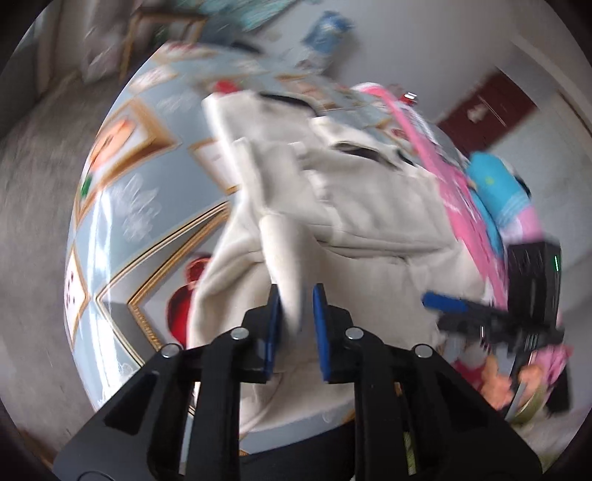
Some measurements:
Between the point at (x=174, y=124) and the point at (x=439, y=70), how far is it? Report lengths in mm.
About 2928 millimeters, straight-line.

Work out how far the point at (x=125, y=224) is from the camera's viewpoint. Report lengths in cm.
About 13.5 centimeters.

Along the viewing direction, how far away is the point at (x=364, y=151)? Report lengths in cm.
I'd estimate 37.4 centimeters.

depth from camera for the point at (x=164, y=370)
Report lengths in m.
0.056 meters from the camera.

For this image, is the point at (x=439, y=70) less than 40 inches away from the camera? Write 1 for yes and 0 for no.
0

